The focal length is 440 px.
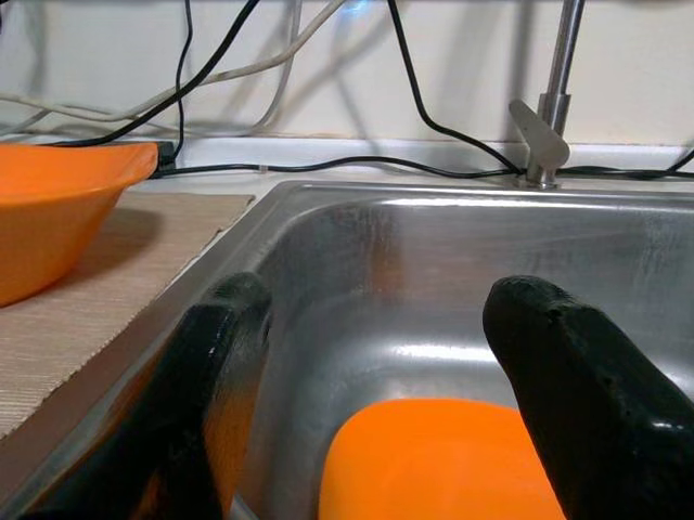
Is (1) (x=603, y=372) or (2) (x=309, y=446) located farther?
(2) (x=309, y=446)

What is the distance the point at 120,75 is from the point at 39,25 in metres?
0.097

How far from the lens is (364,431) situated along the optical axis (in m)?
0.328

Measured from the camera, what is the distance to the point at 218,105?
0.498 m

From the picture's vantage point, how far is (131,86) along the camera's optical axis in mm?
490

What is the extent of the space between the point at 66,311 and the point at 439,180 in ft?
1.215

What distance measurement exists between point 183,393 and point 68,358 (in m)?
0.138

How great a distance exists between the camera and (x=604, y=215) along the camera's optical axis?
40.1 cm

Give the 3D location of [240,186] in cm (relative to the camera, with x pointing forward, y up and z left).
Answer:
(43.8, 6.7, 10.4)

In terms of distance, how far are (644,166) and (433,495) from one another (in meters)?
0.415

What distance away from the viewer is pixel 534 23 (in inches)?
17.38

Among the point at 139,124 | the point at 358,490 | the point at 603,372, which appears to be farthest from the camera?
the point at 139,124

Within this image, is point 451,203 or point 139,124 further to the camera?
point 139,124

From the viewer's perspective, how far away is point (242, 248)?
284 mm

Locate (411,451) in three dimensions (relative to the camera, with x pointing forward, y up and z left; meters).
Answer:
(0.309, -0.141, -0.048)

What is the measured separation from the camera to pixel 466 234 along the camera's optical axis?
416 millimetres

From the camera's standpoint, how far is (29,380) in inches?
6.14

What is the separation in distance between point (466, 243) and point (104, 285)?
0.309 m

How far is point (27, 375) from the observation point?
15.8 centimetres

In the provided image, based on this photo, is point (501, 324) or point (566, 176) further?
point (566, 176)

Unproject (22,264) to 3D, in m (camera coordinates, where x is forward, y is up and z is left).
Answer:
(0.188, -0.005, 0.139)

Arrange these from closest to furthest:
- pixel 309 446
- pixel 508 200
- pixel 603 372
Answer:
pixel 603 372 → pixel 309 446 → pixel 508 200

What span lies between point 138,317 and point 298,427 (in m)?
0.186
